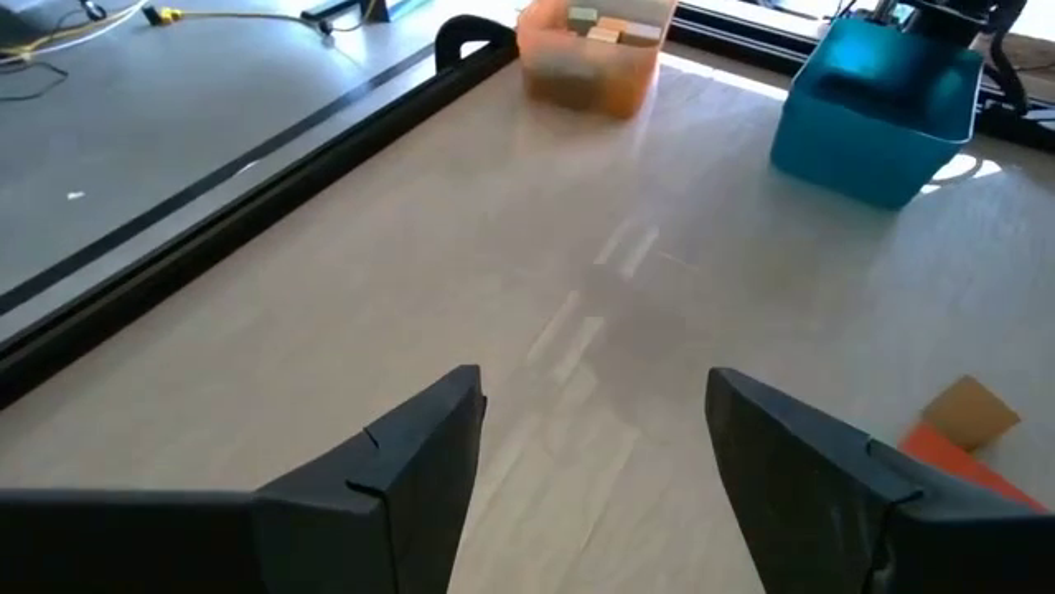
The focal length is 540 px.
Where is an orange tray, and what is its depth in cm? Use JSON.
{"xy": [594, 58], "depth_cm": 45.0}
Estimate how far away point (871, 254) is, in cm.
38.1
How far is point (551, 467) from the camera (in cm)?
26.7
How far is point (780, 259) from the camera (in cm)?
37.3
